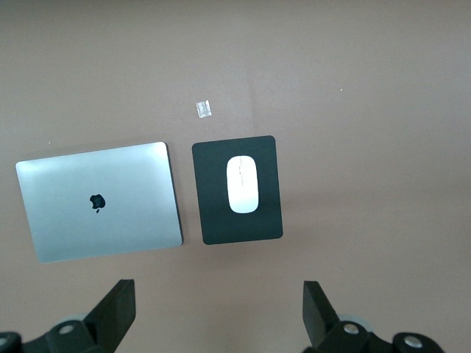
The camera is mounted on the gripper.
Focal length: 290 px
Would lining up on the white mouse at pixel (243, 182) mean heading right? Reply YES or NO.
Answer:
YES
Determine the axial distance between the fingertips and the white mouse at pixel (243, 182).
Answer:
406 millimeters
